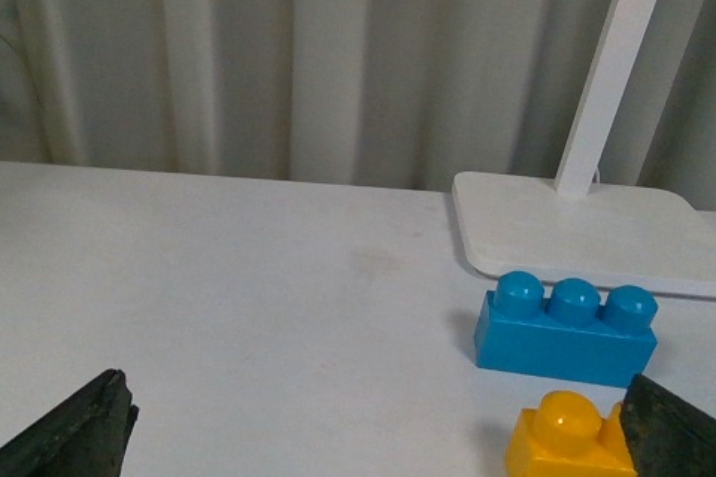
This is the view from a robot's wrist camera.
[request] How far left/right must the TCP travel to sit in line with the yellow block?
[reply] Close to 10.3 centimetres to the right.
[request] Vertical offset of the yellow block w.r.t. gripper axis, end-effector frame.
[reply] Offset is 13.2 centimetres down.
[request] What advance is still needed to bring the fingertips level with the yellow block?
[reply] Something like 10.9 centimetres.
